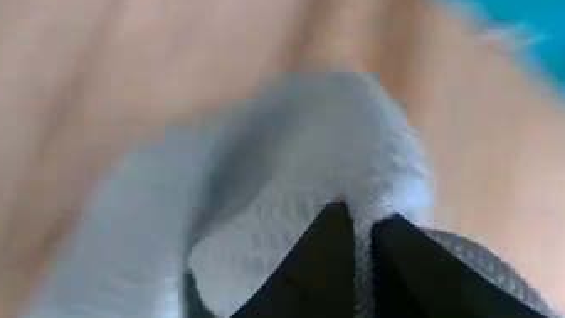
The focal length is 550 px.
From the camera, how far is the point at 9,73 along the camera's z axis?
271mm

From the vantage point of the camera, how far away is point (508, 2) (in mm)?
348

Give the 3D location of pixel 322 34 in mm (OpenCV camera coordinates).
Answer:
(24, -74, 318)

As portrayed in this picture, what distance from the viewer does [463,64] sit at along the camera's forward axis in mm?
340

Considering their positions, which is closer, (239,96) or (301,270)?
(301,270)

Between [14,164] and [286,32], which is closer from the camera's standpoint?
[14,164]

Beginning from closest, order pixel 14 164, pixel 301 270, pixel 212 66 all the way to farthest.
pixel 301 270
pixel 14 164
pixel 212 66

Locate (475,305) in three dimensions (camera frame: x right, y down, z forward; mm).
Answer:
(23, 18, 65)

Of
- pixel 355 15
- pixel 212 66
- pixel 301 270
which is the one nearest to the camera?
pixel 301 270

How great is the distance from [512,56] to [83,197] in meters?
0.28

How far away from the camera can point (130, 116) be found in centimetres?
28.2

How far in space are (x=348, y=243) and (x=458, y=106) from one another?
0.27 metres

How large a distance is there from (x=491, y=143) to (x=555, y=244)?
0.245 feet

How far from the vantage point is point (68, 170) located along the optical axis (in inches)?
10.65

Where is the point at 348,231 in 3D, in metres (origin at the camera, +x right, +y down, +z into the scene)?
(0.011, 0.012, 0.091)

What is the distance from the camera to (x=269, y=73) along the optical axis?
30.6 cm

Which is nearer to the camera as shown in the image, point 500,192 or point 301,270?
point 301,270

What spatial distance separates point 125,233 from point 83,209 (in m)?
0.02

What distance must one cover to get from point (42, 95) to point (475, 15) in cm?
26.4

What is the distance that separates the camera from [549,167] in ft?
1.13

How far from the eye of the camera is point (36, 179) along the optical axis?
0.873 ft

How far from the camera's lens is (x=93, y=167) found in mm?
274

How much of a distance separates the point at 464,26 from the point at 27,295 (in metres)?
0.29
